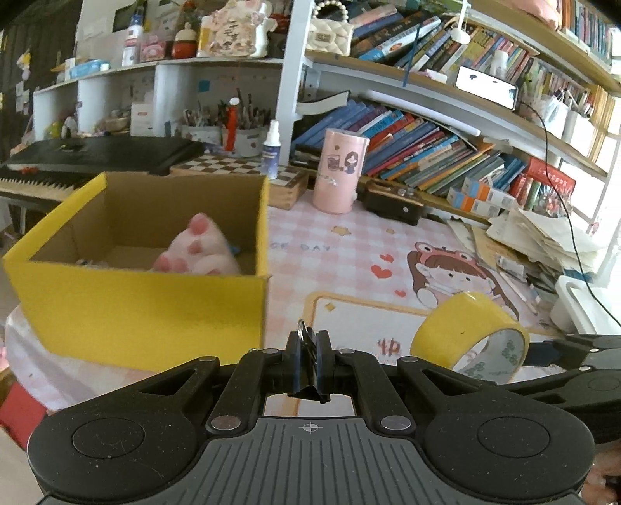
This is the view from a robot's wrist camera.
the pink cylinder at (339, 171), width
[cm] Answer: ~8.0 cm
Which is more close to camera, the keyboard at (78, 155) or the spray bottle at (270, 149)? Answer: the spray bottle
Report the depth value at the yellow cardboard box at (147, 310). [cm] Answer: ~17.7 cm
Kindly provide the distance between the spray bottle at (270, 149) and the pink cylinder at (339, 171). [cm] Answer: ~13.4 cm
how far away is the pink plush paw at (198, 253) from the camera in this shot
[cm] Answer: ~27.2 cm
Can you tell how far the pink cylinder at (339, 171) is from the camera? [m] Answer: ~0.515 m
